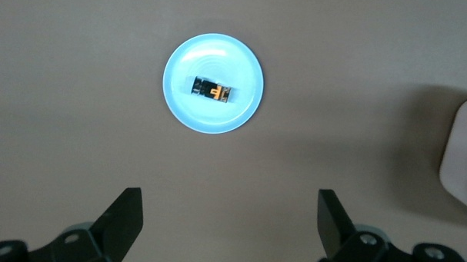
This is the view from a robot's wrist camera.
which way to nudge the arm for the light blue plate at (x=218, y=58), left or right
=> I'd say left.
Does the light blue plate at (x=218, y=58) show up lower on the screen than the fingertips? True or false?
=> False.
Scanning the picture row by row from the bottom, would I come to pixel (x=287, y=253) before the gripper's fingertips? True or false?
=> True.
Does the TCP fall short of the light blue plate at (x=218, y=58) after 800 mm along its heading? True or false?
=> false
